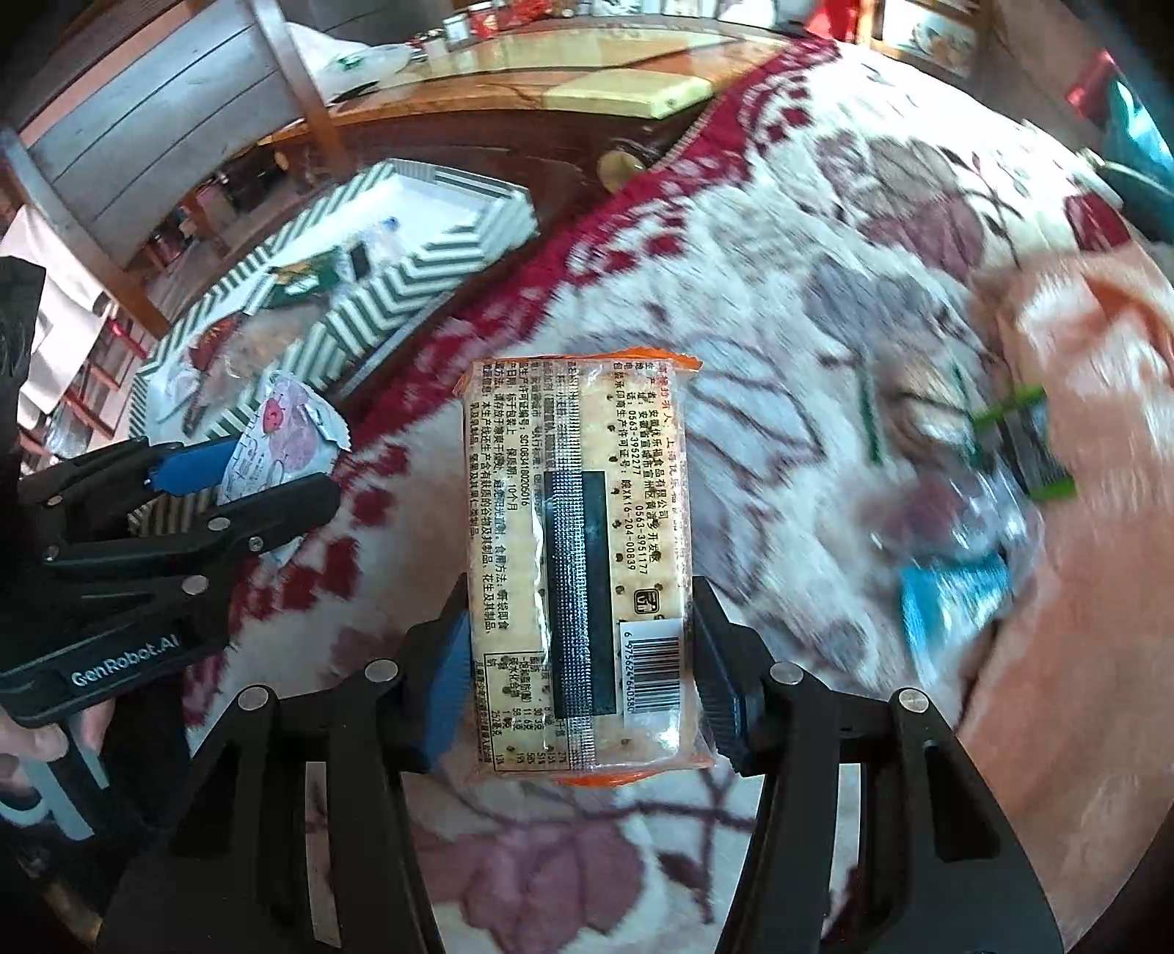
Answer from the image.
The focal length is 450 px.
Give your best guess for how wide the plastic bag @ <580, 564> is.
A) 9.9 cm B) 5.2 cm
=> B
what depth is the plastic bag @ <580, 564> at
A) 10.4 cm B) 16.0 cm
=> A
how far the plush floral blanket @ <821, 227> from the plastic bag @ <580, 564>
A) 30.9 cm B) 21.4 cm
=> A
